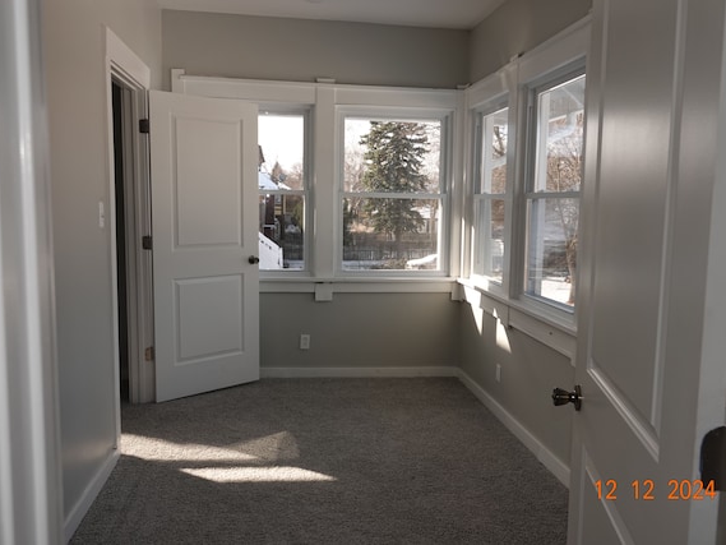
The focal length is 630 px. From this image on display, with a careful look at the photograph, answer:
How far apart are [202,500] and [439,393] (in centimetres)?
209

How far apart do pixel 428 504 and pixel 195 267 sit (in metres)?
2.27

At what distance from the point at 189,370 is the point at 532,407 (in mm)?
2245

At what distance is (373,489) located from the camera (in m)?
2.93

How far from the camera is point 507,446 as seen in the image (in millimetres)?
3502

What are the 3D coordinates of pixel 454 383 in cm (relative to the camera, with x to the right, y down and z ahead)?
(69, 84, 473)

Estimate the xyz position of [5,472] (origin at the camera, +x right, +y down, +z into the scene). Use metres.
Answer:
(-0.43, 0.24, 0.75)

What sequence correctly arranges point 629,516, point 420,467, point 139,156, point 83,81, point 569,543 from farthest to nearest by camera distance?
point 139,156 > point 420,467 > point 83,81 > point 569,543 > point 629,516

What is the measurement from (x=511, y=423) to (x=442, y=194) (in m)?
1.86

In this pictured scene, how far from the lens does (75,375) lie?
8.51 feet

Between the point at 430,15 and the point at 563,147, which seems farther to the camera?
the point at 430,15

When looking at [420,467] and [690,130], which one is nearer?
[690,130]

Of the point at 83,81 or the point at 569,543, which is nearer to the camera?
the point at 569,543

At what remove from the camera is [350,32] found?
4.57m

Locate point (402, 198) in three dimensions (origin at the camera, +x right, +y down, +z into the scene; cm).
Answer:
(30, -57, 483)

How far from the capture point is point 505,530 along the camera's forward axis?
2.58 m

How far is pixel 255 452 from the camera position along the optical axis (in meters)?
3.34

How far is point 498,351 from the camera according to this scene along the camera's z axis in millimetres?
4042

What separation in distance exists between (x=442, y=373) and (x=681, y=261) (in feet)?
13.7

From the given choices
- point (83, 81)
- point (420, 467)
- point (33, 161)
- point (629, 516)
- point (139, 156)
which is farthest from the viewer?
point (139, 156)

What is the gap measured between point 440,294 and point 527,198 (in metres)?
1.41

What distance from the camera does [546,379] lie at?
129 inches

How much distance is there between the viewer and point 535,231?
355 cm
